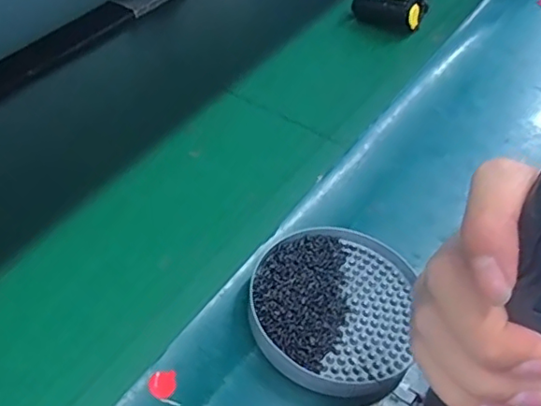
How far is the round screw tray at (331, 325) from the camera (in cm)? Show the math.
Opposite edges: (331, 227), (331, 397)
Real size ≈ 11.1 cm
Size in the image = 397 − 227 = 170 px
Focal length ≈ 570 px
Distance from the camera = focal length × real size ÷ size in the image = 570 × 11.1 ÷ 170 = 37.2 cm
